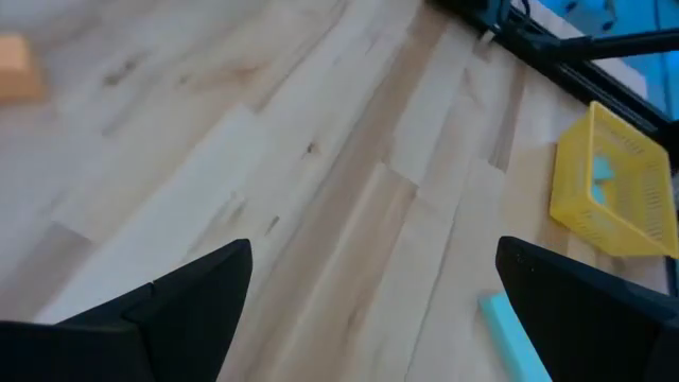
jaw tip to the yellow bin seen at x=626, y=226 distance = 332 mm
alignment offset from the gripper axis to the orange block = 220 mm to the left, then 47 mm up
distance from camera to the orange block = 223 mm
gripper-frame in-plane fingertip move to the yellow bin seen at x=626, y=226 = 256 mm to the right, then 82 mm down
